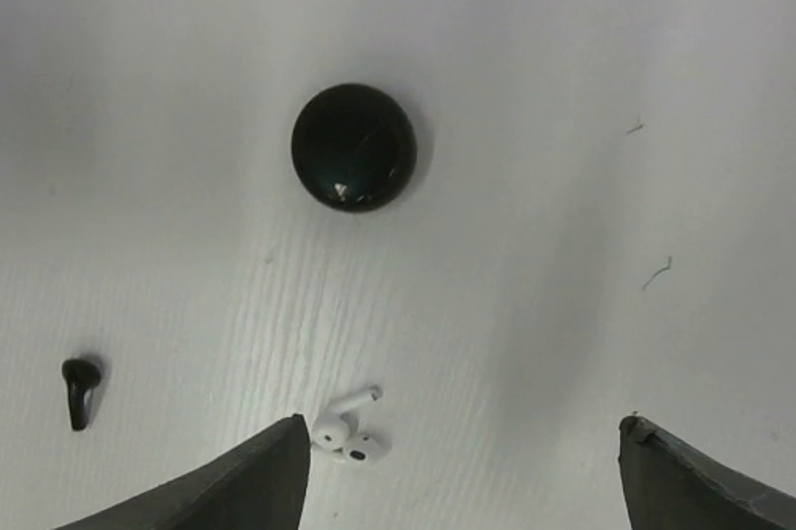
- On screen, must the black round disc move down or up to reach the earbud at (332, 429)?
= down
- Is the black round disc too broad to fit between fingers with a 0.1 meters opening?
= nope
